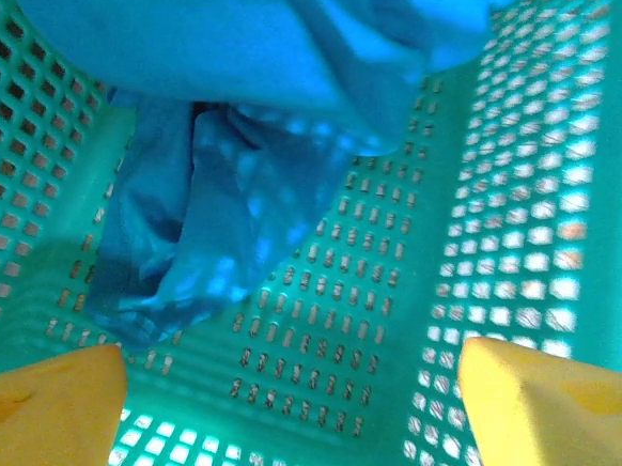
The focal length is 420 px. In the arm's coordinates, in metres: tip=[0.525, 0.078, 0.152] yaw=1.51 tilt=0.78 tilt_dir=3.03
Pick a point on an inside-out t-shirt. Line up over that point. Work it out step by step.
Inside-out t-shirt: pixel (248, 92)
Going straight down, the gripper lands at: (277, 355)
Offset right in the image ≈ -0.014 m
Offset up in the image ≈ 0.097 m
Image right, in the arm's axes = (cos(yaw), sin(yaw)) = (cos(1.51), sin(1.51)) = (0.061, 0.998)
Image up, in the arm's axes = (-sin(yaw), cos(yaw)) = (-0.998, 0.061)
Move = offset right * image right + offset up * image up = -0.014 * (0.061, 0.998) + 0.097 * (-0.998, 0.061) = (-0.098, -0.008) m
New position = tip + move = (0.525, 0.078) + (-0.098, -0.008) = (0.427, 0.070) m
Distance to move = sqrt((-0.098)^2 + (-0.008)^2) = 0.098 m
Already lined up (within 0.02 m)? 0.098 >= 0.02, so no
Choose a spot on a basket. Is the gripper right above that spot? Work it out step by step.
Basket: pixel (522, 177)
Going straight down, the gripper lands at: (277, 355)
Offset right in the image ≈ 0.103 m
Offset up in the image ≈ 0.071 m
Image right, in the arm's axes = (cos(yaw), sin(yaw)) = (cos(1.51), sin(1.51)) = (0.061, 0.998)
Image up, in the arm's axes = (-sin(yaw), cos(yaw)) = (-0.998, 0.061)
Move = offset right * image right + offset up * image up = 0.103 * (0.061, 0.998) + 0.071 * (-0.998, 0.061) = (-0.065, 0.107) m
New position = tip + move = (0.525, 0.078) + (-0.065, 0.107) = (0.460, 0.185) m
Distance to move = sqrt((-0.065)^2 + 0.107^2) = 0.125 m
Lined up (within 0.02 m)? 0.125 >= 0.02, so no
